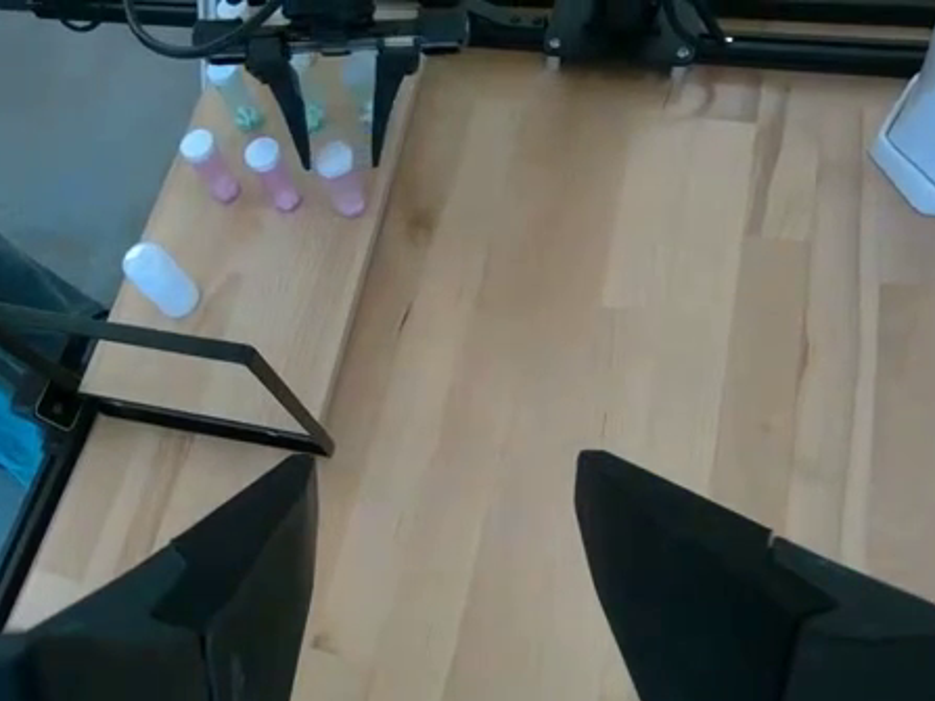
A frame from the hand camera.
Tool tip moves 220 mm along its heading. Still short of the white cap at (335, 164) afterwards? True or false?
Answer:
true
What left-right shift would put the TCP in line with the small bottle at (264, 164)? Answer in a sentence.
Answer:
The lateral shift required before the jaws line up with the small bottle at (264, 164) is 104 mm left.
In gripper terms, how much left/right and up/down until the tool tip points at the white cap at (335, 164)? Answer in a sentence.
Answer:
You point straight at the white cap at (335, 164) after moving 51 mm left and 25 mm up.
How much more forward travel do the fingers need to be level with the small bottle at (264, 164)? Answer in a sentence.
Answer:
The small bottle at (264, 164) lies ahead of the gripper tips, along the gripper axis, by 420 mm.
